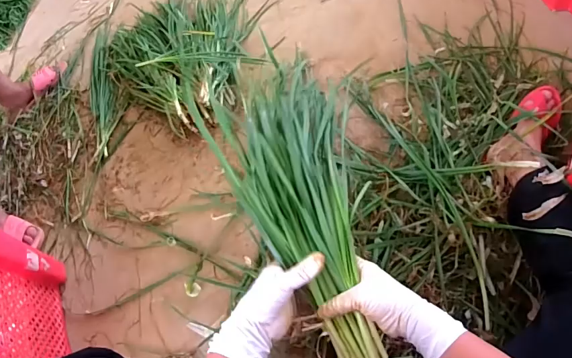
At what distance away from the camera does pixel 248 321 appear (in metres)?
0.417

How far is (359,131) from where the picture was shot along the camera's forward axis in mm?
835

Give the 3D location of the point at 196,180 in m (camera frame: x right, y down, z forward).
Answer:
(-0.191, 0.002, 0.870)

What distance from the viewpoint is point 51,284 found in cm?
79.2

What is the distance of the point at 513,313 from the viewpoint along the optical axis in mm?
588

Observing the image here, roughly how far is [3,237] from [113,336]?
12.04 inches

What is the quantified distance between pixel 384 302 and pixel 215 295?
1.350 feet

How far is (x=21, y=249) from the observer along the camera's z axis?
696 millimetres

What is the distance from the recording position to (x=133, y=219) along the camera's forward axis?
0.861m

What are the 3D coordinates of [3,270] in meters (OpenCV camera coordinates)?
(-0.553, 0.163, 0.654)

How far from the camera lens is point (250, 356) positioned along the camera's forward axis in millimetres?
400

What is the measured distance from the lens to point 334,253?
1.541 ft

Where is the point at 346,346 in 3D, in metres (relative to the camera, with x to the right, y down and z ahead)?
(0.073, 0.196, 0.454)

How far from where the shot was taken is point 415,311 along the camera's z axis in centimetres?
40.8
